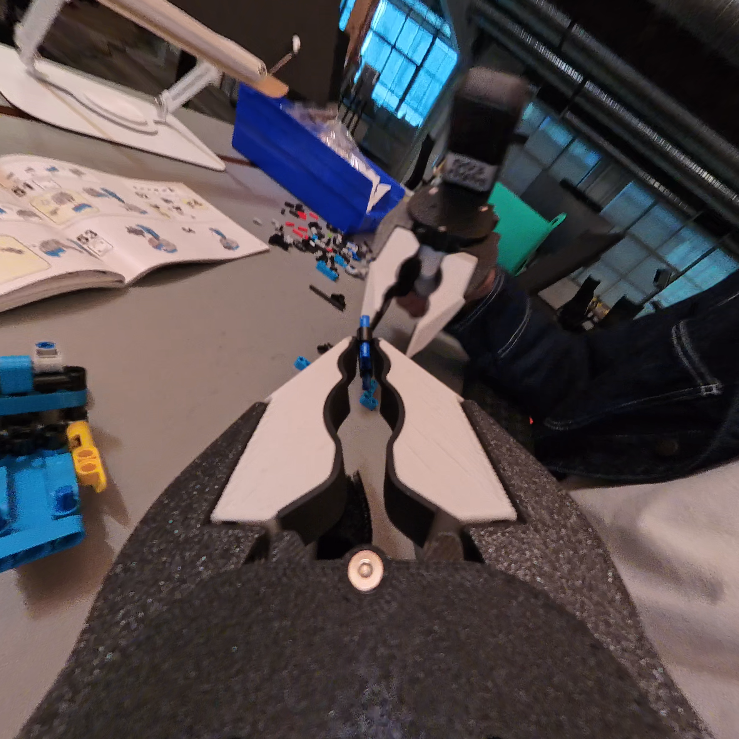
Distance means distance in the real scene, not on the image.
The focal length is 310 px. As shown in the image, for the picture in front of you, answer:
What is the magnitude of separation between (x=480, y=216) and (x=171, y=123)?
0.508 m

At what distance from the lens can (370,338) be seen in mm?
141

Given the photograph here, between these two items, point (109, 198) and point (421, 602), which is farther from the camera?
point (109, 198)

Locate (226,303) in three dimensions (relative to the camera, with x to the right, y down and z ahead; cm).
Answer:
(-12.3, -5.7, 26.7)

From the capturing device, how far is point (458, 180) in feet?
0.838

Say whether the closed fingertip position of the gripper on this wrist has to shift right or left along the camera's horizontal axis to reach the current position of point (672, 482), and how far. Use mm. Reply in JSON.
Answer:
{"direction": "right", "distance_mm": 255}

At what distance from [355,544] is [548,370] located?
31.0cm

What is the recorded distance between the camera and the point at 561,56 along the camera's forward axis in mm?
4235

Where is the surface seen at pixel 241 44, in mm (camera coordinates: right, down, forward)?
(-149, -377, 360)

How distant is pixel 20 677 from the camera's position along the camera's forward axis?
96mm

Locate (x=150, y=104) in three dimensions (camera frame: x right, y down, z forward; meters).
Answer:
(-0.330, -0.399, 0.466)

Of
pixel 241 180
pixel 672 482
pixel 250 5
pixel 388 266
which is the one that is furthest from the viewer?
pixel 241 180

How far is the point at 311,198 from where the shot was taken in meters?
0.550

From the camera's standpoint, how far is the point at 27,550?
3.86 inches

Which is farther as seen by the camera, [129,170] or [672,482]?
[129,170]

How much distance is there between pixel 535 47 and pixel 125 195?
6541 mm

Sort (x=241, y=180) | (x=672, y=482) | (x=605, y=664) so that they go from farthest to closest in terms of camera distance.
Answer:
(x=241, y=180), (x=672, y=482), (x=605, y=664)

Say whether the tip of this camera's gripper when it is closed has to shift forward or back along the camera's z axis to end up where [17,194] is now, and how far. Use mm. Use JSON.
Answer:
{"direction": "forward", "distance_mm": 63}

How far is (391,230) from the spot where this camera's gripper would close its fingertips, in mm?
139

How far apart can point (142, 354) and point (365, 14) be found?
15.839ft

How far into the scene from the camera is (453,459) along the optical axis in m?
0.076

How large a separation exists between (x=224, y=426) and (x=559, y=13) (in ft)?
19.980

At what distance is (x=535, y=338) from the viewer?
0.364 meters

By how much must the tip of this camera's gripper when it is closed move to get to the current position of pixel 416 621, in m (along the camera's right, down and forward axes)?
(0.007, 0.052, -0.107)

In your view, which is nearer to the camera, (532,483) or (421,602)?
(421,602)

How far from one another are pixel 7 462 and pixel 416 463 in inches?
6.08

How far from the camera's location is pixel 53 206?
22.0cm
